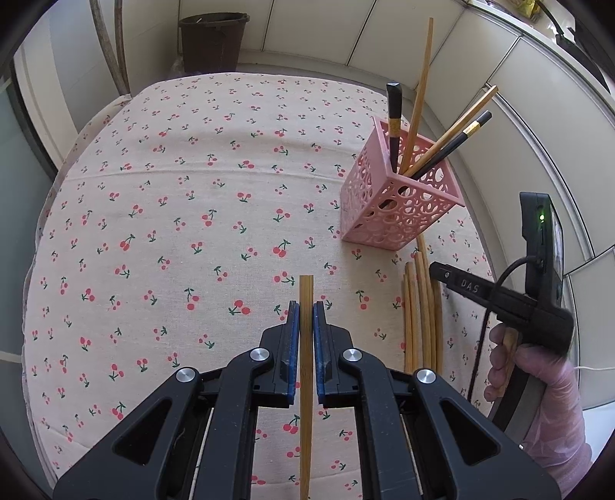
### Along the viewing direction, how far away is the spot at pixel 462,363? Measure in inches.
8 in.

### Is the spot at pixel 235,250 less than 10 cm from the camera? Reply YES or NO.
NO.

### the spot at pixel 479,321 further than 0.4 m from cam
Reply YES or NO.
NO.

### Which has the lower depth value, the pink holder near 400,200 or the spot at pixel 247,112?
The pink holder near 400,200.

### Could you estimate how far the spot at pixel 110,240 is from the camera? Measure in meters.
0.17 m.

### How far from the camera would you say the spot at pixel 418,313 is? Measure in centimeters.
23 cm.

